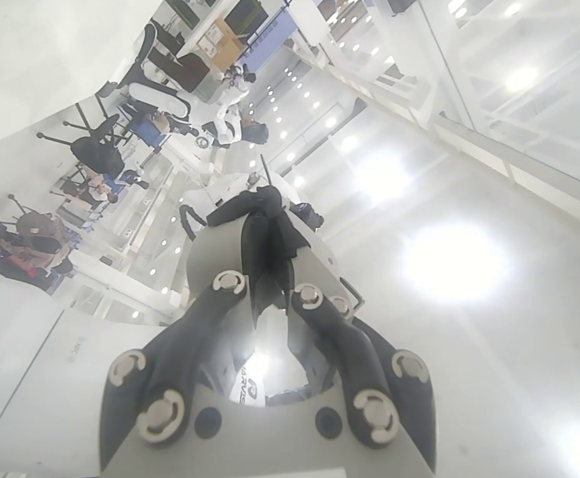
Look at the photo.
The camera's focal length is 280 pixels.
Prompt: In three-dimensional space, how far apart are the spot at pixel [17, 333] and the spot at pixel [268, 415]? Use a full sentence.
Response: Going straight from the spot at pixel [17, 333] to the spot at pixel [268, 415] covers 50 centimetres.

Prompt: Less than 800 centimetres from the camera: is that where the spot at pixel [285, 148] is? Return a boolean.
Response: True

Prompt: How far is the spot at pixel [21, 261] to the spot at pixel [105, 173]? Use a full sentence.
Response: From the spot at pixel [21, 261] to the spot at pixel [105, 173] it is 143 centimetres.

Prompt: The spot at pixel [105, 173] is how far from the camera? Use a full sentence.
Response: The image puts the spot at pixel [105, 173] at a depth of 329 centimetres.

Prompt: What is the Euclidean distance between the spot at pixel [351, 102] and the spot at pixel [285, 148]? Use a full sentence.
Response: Going straight from the spot at pixel [351, 102] to the spot at pixel [285, 148] covers 188 centimetres.

